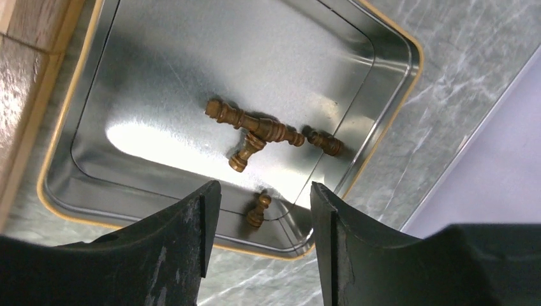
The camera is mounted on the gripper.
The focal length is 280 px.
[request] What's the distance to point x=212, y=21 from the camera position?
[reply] Looks like 18.2 cm.
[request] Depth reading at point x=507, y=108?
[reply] 31.6 cm, roughly.
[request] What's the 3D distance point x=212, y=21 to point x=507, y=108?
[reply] That's roughly 33.9 cm.
